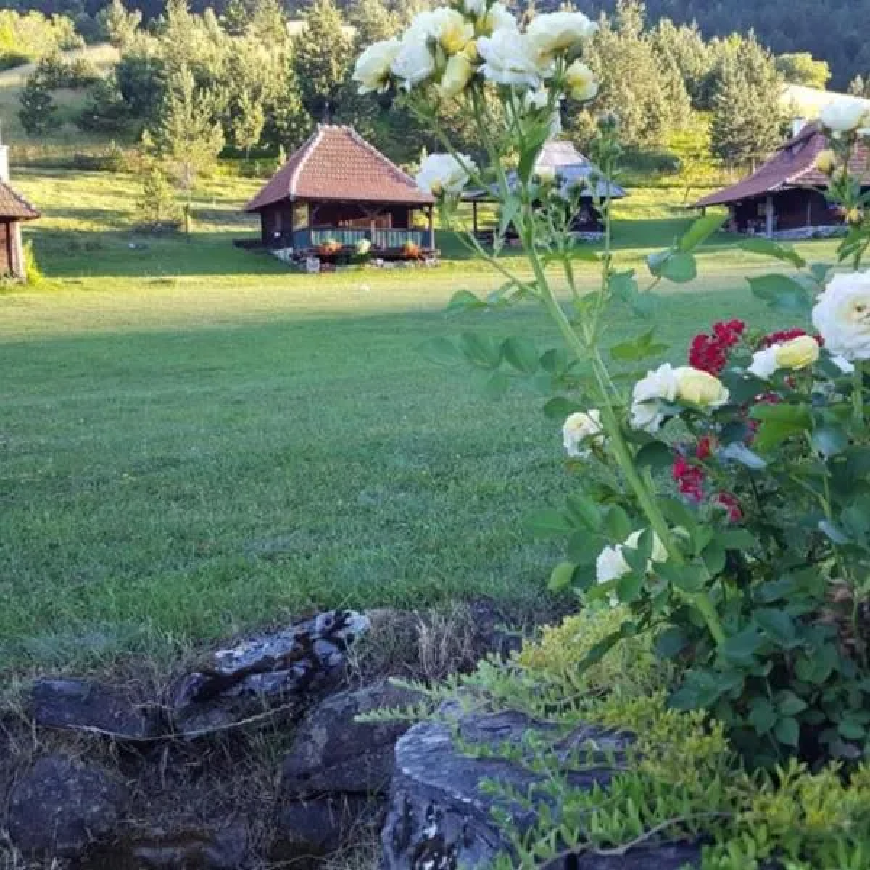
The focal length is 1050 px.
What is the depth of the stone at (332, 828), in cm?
294.7
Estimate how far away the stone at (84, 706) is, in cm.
302.7
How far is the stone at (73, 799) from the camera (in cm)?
291.0
